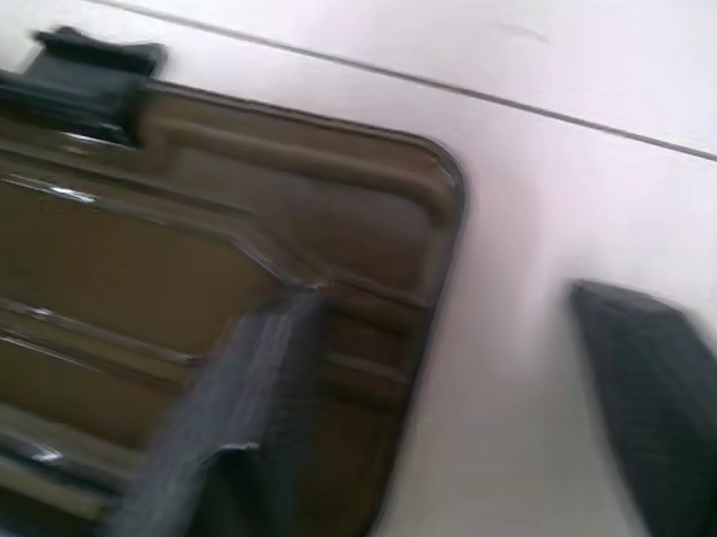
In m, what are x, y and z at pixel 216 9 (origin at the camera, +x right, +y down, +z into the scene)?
(-0.040, -0.073, 0.146)

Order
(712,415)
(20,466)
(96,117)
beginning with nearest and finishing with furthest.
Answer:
(712,415) → (20,466) → (96,117)

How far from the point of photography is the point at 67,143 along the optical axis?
12.3 centimetres

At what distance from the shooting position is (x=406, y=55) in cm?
13.2

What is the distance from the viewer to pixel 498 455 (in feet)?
0.284

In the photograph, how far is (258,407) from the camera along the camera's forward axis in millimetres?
61

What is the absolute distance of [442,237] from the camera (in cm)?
10.3

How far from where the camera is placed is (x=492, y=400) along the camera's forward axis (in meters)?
0.091

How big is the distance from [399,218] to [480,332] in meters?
0.028

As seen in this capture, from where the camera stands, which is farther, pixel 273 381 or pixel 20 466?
pixel 20 466

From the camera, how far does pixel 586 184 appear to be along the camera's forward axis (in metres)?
0.112

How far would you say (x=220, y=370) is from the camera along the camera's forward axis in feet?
0.218

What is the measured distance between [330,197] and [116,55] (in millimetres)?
72

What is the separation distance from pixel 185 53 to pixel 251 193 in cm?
5.5

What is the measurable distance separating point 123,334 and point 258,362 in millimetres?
47

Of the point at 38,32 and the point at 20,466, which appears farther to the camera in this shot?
the point at 38,32

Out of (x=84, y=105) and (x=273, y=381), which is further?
(x=84, y=105)

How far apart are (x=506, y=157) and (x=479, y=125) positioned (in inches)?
0.44

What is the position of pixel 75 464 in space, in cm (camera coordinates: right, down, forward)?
(-4.8, 3.3, 8.7)

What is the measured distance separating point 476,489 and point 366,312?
0.118 ft

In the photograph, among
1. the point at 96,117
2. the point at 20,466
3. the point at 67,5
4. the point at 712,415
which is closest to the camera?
the point at 712,415

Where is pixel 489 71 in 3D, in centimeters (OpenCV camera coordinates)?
(3.3, -4.9, 12.8)

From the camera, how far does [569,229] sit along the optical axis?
0.352 ft
